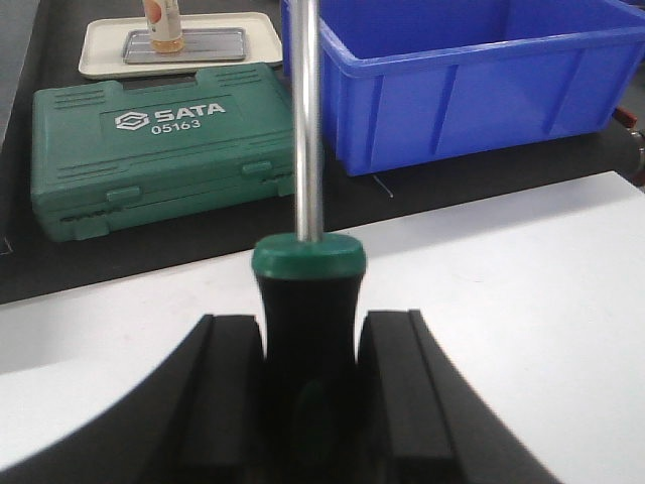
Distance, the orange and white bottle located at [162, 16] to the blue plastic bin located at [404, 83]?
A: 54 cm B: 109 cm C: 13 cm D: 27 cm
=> A
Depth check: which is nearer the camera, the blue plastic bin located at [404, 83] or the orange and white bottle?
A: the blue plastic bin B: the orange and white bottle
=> A
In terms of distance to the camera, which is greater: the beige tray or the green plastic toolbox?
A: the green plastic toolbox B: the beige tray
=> B
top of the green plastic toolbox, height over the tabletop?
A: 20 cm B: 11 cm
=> B
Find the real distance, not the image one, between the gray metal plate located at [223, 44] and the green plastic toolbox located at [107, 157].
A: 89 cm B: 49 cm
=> B
